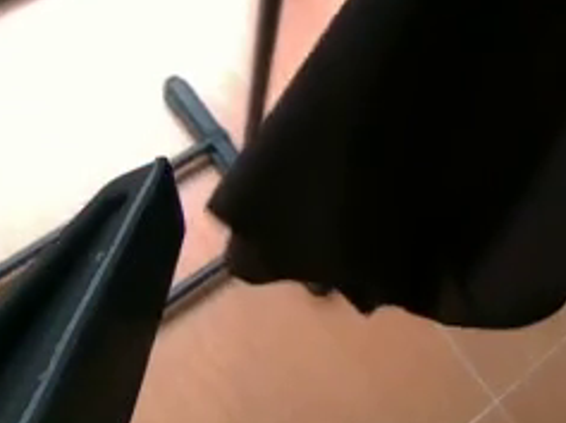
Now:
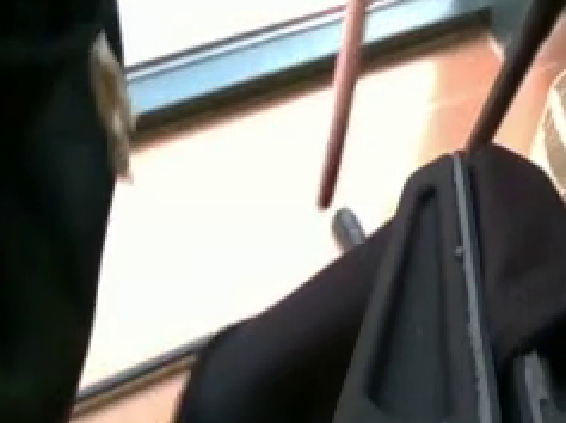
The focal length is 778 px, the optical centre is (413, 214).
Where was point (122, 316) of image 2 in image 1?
out of view
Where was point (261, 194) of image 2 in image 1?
[77, 77]
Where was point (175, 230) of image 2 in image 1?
out of view
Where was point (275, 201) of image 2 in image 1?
[95, 82]
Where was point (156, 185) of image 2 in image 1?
out of view
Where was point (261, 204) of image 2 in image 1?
[79, 87]
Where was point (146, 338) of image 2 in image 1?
out of view
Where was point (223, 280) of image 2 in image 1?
[51, 177]
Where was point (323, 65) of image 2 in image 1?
out of view
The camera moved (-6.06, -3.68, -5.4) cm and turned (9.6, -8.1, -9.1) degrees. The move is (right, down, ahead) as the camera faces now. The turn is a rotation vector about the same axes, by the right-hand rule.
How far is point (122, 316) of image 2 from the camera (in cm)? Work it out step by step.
Same point in image 1: out of view, so can't triangulate
Depth by eye ≈ 120.0 cm
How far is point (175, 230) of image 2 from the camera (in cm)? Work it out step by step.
Same point in image 1: out of view, so can't triangulate
Depth by eye ≈ 128.1 cm
